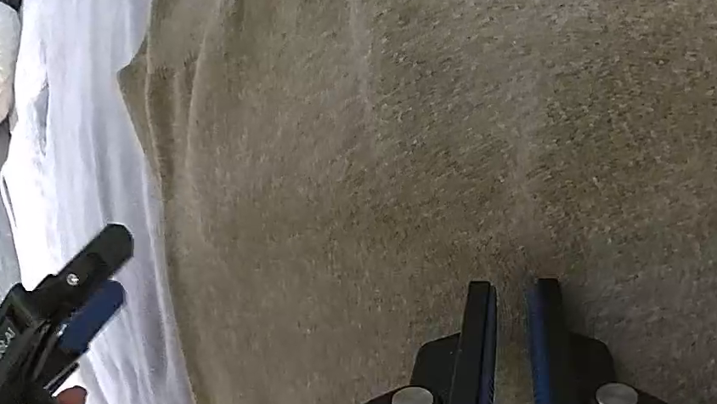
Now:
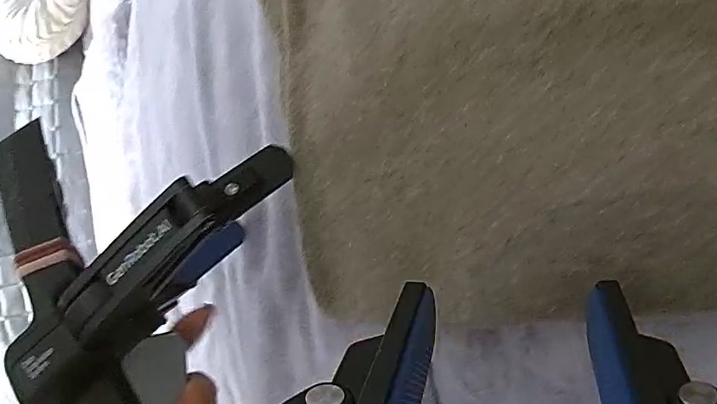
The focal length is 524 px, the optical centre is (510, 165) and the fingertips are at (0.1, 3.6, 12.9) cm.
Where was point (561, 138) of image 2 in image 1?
[346, 322]
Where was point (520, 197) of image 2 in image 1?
[323, 366]
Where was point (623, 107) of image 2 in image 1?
[386, 302]
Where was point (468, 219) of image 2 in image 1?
[294, 375]
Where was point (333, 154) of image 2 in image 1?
[200, 299]
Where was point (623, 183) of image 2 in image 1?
[388, 368]
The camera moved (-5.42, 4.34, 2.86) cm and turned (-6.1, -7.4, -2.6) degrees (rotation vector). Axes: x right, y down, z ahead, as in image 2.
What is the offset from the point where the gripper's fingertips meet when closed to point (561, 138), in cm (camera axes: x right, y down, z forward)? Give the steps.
Same point in image 1: (346, 322)
Lens distortion: too large to triangulate
Depth ~ 15.0 cm
Right of the camera = (x - centre x) * depth / focal length = (561 - 510) * 15.0 / 524 = 1.5 cm
Down from the camera = (y - centre y) * depth / focal length = (138 - 165) * 15.0 / 524 = -0.8 cm
From the fingertips = (right, down, depth) - fingertips = (1.5, -0.8, 15.0) - (0.1, 3.6, 12.9) = (1.4, -4.4, 2.1) cm
Would closing now pinch that exact spot? no
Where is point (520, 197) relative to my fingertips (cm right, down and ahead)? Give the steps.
Same point in image 1: (323, 366)
Lens distortion: too large to triangulate
Depth ~ 16.0 cm
Right of the camera = (x - centre x) * depth / focal length = (520 - 510) * 16.0 / 524 = 0.3 cm
Down from the camera = (y - centre y) * depth / focal length = (197 - 165) * 16.0 / 524 = 1.0 cm
From the fingertips = (right, down, depth) - fingertips = (0.3, 1.0, 16.0) - (0.1, 3.6, 12.9) = (0.2, -2.6, 3.1) cm
Would closing now pinch that exact spot? no
